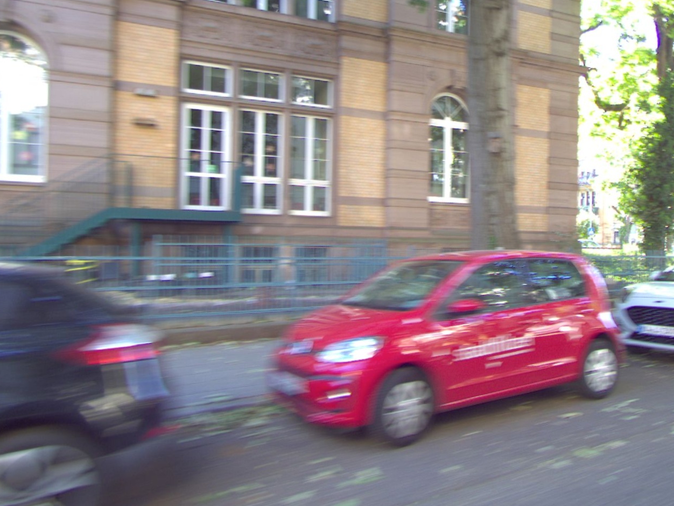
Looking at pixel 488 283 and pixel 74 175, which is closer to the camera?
pixel 488 283

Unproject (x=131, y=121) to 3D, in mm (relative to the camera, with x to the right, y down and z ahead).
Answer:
(-4531, -2814, 12068)

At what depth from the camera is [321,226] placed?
44.8ft

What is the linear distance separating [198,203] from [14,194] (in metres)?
3.68

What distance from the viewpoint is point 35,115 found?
12119 mm

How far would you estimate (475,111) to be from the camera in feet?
32.1

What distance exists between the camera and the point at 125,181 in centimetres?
1198

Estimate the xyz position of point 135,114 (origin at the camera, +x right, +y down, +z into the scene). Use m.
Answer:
(-4.44, -2.97, 12.07)

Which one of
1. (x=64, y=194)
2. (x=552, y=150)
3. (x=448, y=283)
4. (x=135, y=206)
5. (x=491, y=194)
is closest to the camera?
(x=448, y=283)

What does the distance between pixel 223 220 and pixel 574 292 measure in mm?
8393

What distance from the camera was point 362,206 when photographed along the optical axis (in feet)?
45.6

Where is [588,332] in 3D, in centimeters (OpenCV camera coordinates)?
(266, 80, 545)

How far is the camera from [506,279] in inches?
200

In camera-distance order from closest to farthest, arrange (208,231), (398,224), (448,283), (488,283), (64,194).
1. (448,283)
2. (488,283)
3. (64,194)
4. (208,231)
5. (398,224)

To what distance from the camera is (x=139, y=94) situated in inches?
476

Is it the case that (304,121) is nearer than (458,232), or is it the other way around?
(458,232)

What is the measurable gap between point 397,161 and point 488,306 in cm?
976

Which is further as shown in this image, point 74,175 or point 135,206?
point 74,175

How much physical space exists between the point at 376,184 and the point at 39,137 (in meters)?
7.75

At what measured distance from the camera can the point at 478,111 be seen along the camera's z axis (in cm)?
975

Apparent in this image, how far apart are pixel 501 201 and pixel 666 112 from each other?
1102 cm

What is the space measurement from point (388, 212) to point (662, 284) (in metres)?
7.80

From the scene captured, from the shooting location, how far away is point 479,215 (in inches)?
403
